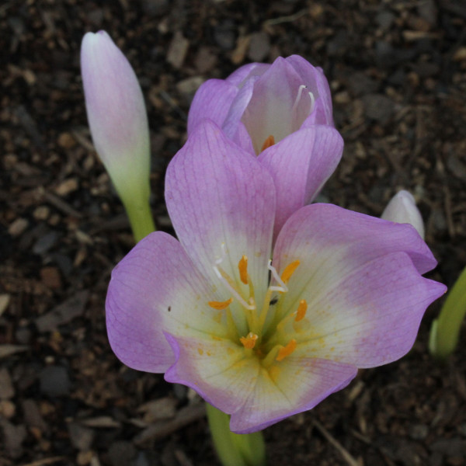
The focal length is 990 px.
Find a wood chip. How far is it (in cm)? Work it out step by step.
Location: (171, 425)
Opposite edges: (134, 443), (205, 408)
Size in the image = sqrt((205 - 134)^2 + (443 - 408)^2) = 79 px
Physical size: about 2.6 cm
Distance = focal length * physical size / size in the image = 990 * 2.6 / 79 = 32.6 cm
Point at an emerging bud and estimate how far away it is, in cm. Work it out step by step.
Location: (118, 123)
Opposite edges: (96, 34), (144, 234)
Size in the image = sqrt((144 - 96)^2 + (234 - 34)^2) = 206 px
Physical size: about 5.8 cm
Distance = focal length * physical size / size in the image = 990 * 5.8 / 206 = 27.9 cm
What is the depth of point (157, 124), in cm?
39.0
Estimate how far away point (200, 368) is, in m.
0.247
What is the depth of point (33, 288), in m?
0.350
